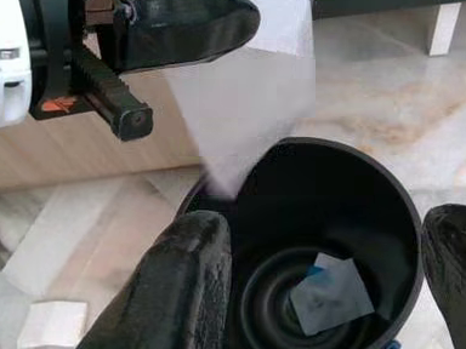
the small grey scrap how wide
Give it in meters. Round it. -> 0.12
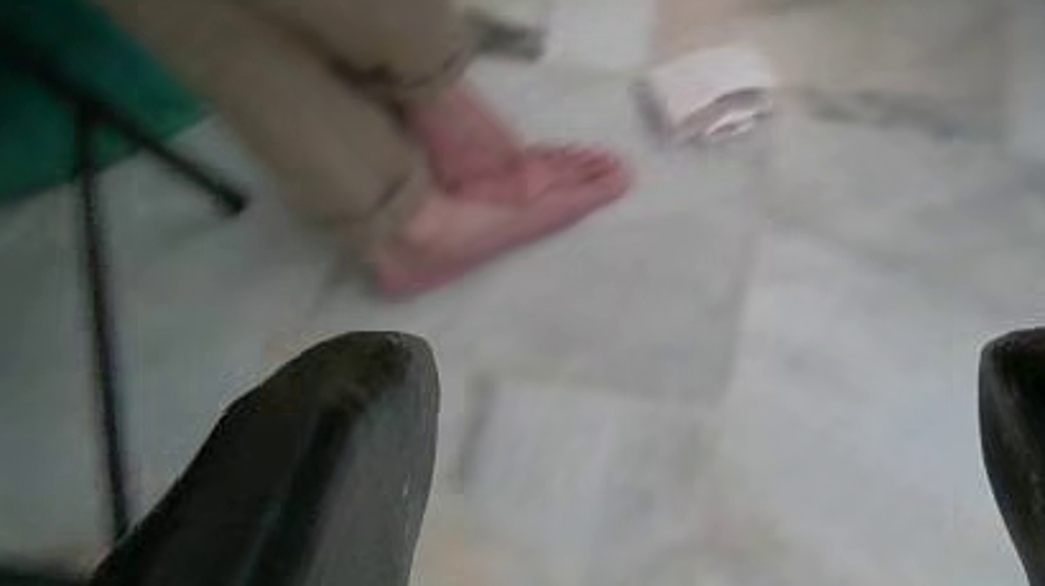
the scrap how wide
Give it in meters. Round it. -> 0.12
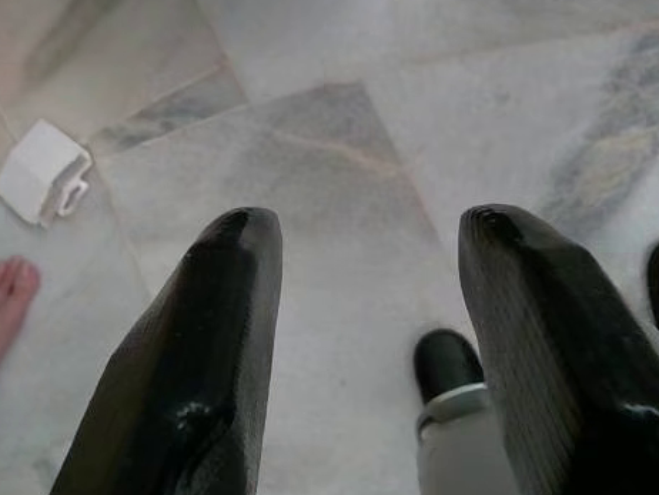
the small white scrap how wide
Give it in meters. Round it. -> 0.10
